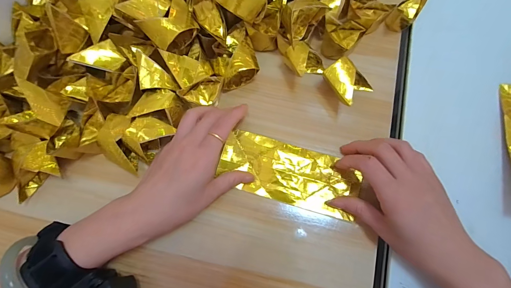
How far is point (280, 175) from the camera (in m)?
0.29
